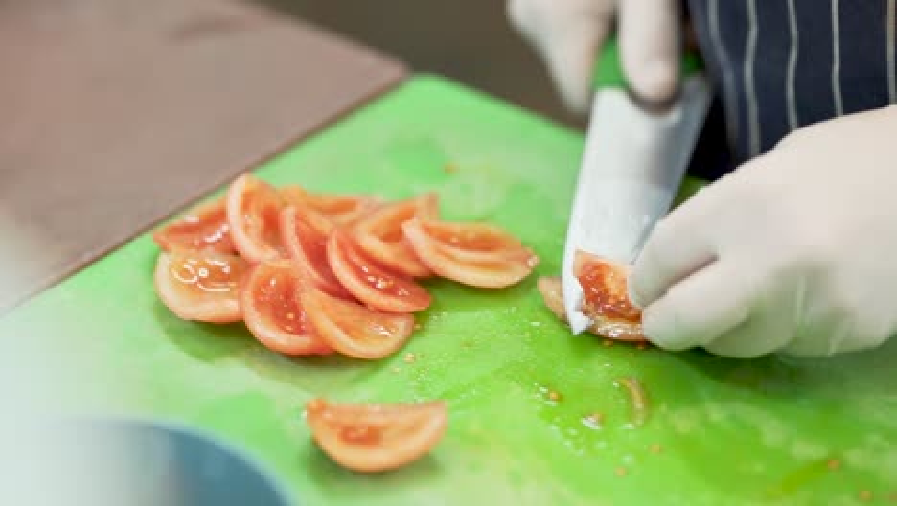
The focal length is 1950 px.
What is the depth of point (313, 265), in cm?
87.6
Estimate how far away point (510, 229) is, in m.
0.939
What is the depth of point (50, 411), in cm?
83.6
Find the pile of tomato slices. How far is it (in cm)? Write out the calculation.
Pixel: (322, 267)
Edge pixels: (158, 267), (537, 259)
Span in the image = √((537 − 158)² + (267 − 259)²) = 379 px
True span ≈ 17.2 cm
Distance = focal length × true span ÷ span in the image = 1950 × 17.2 ÷ 379 = 88.5 cm
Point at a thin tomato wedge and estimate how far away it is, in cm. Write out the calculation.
Pixel: (376, 432)
Edge pixels: (313, 432), (443, 432)
Span in the image = 443 − 313 = 130 px
True span ≈ 5.4 cm
Distance = focal length × true span ÷ span in the image = 1950 × 5.4 ÷ 130 = 81.0 cm
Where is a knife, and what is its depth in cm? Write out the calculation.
Pixel: (627, 169)
Edge pixels: (570, 326), (689, 54)
Span in the image = √((689 − 570)² + (326 − 54)²) = 297 px
True span ≈ 14.2 cm
Distance = focal length × true span ÷ span in the image = 1950 × 14.2 ÷ 297 = 93.2 cm
